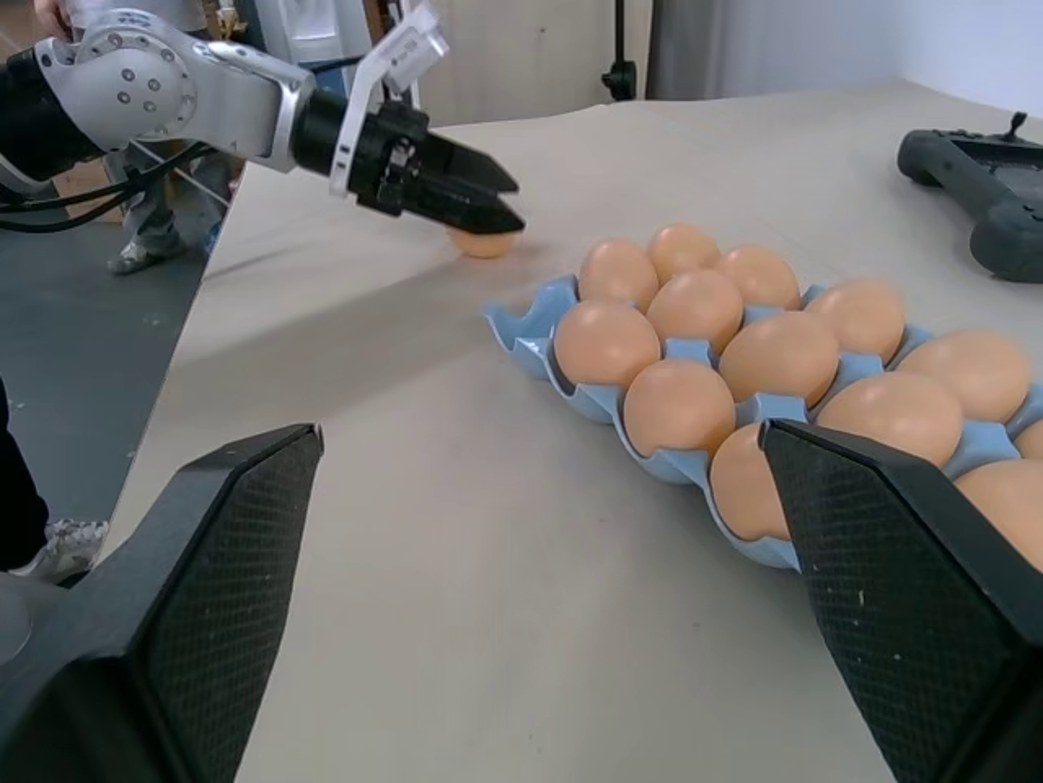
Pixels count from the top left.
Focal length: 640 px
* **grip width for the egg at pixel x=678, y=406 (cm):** 4.0
